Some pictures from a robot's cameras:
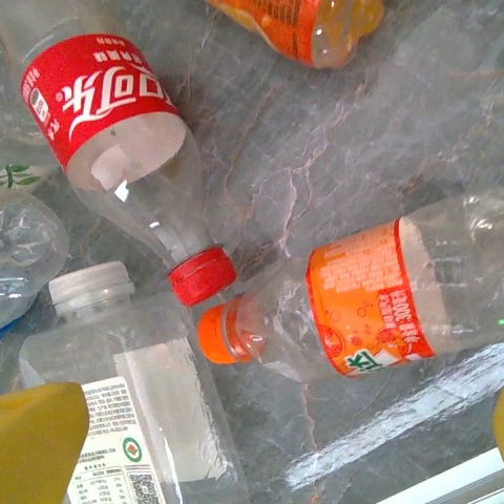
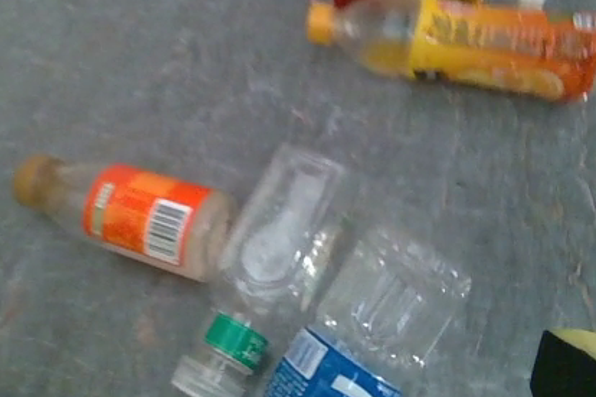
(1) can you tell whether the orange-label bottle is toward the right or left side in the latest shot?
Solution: left
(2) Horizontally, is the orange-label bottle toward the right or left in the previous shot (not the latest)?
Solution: right
